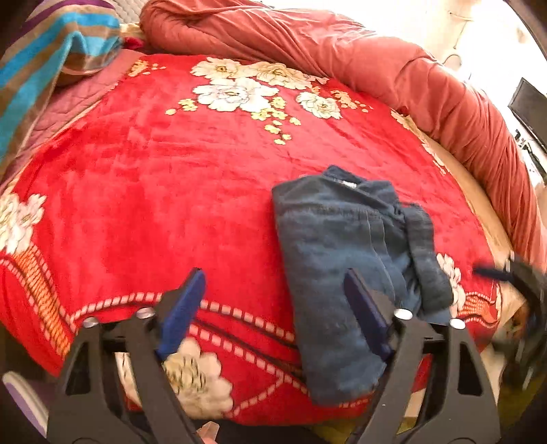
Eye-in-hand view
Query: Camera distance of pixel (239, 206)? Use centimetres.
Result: It's roughly 20.7 cm from the lens.
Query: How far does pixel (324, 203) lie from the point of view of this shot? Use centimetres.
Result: Estimated at 18.2 cm.
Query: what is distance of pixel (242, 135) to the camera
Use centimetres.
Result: Looks like 27.6 cm.
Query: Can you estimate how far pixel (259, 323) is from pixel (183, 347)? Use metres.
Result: About 0.062 m apart.
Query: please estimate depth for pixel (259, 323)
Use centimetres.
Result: It's 14.6 cm away.
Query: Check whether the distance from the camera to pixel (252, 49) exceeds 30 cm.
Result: Yes.
